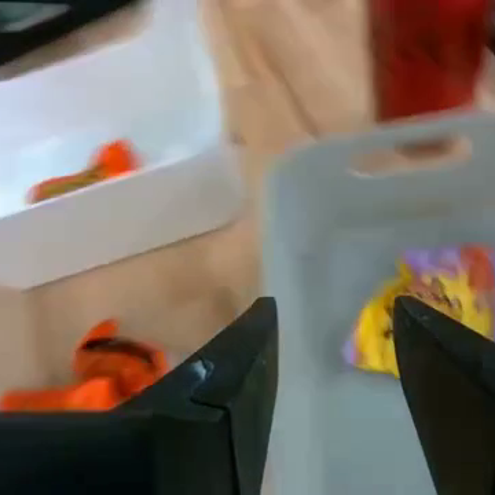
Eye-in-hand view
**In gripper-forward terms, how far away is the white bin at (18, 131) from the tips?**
roughly 241 mm

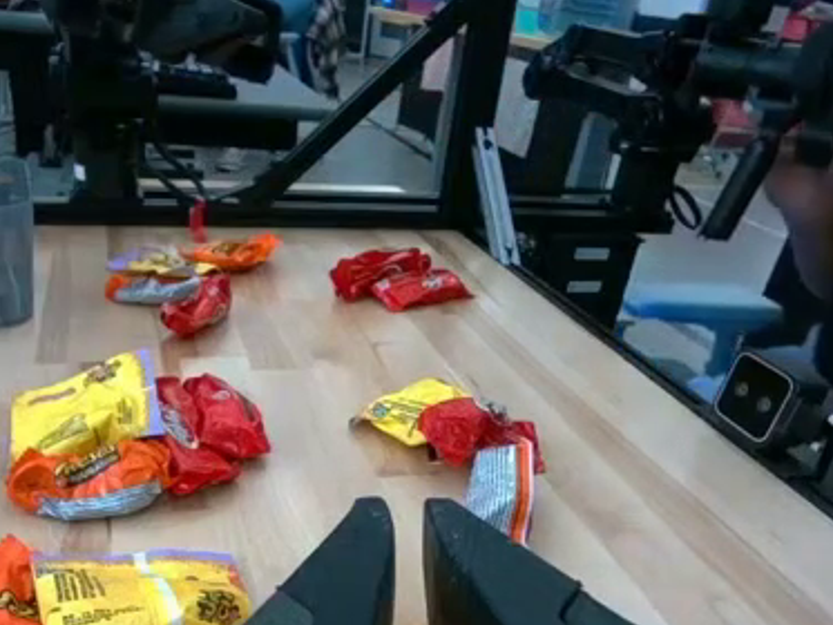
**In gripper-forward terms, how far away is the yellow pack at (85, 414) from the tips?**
roughly 230 mm

